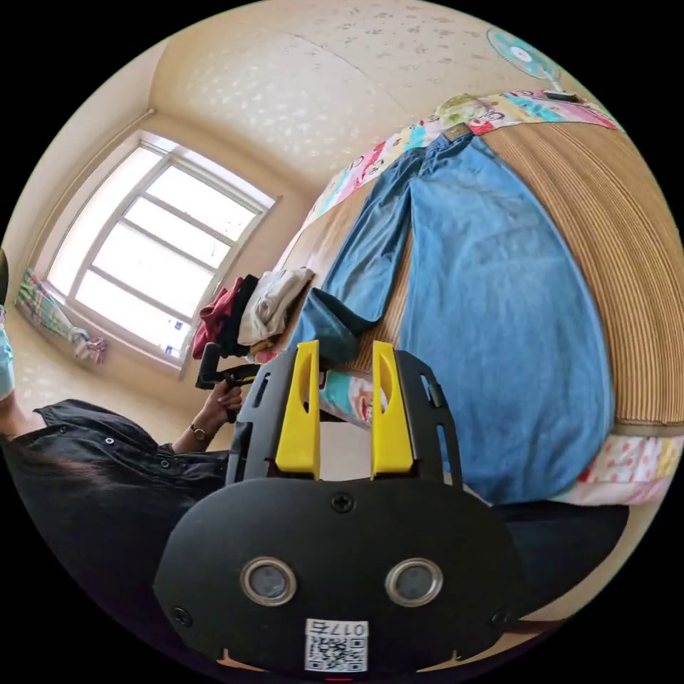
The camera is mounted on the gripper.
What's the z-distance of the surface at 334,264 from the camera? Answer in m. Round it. 0.57 meters.
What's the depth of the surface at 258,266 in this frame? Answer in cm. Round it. 163 centimeters.
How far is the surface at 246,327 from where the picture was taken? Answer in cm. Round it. 69 centimeters.
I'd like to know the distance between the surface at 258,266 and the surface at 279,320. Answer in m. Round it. 1.31 meters.
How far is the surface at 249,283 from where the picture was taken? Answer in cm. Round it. 81 centimeters.
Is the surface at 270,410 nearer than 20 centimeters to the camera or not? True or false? True.
